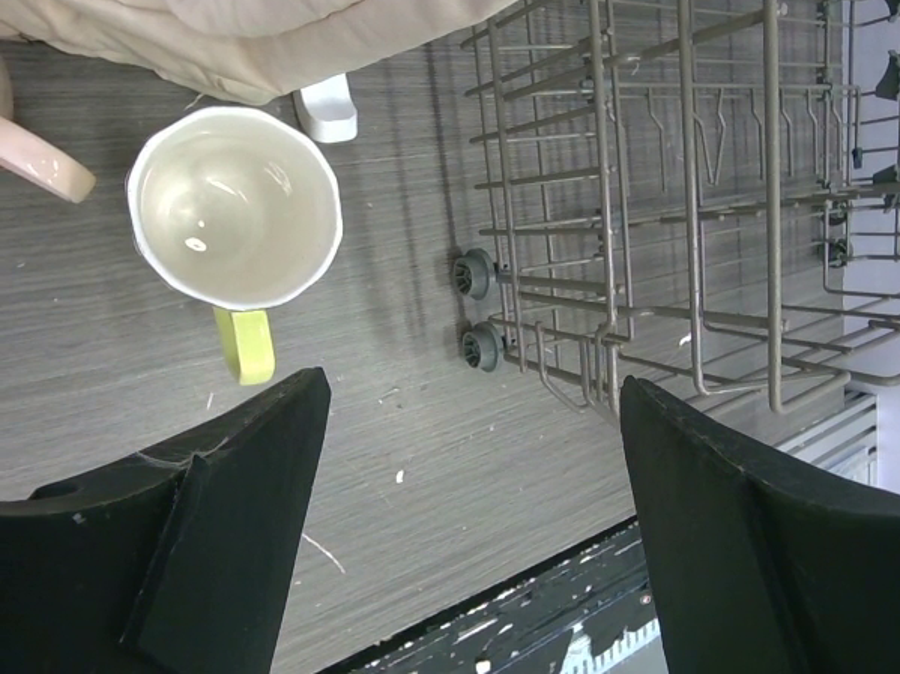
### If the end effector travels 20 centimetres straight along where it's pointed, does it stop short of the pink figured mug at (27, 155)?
No

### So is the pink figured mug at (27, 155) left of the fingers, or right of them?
left

